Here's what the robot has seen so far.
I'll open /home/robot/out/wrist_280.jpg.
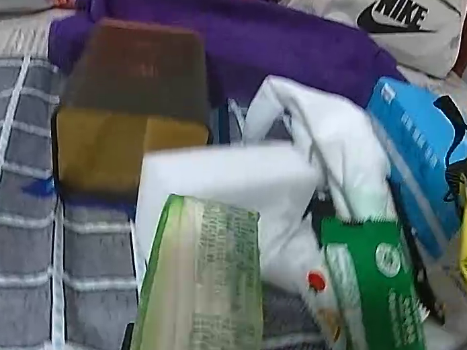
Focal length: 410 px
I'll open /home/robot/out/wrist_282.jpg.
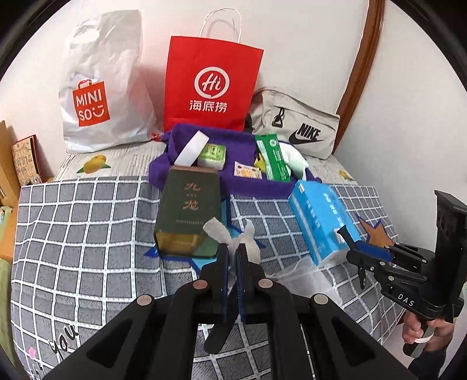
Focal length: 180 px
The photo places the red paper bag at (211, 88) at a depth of 0.37 m.
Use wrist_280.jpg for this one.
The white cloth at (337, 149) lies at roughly 0.22 m from the camera.
